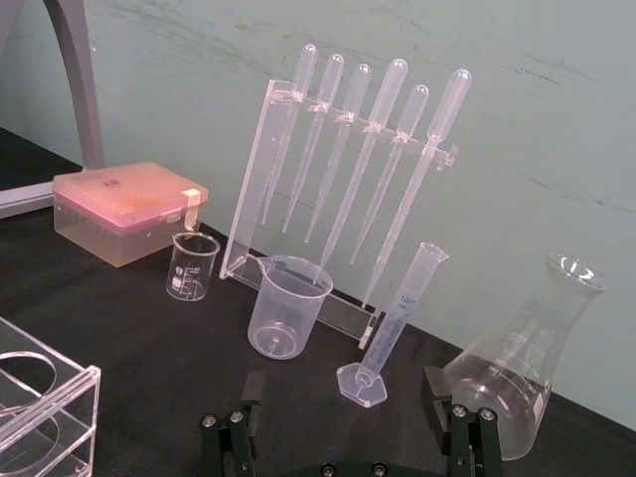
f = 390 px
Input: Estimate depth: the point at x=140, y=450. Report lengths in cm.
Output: 22.0
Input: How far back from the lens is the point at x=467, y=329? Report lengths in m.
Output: 0.687
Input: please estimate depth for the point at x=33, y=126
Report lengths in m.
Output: 0.877
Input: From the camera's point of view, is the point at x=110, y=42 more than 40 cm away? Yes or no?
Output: Yes.
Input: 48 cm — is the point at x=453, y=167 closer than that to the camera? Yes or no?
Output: No.
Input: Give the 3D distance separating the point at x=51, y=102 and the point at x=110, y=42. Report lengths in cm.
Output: 23.2
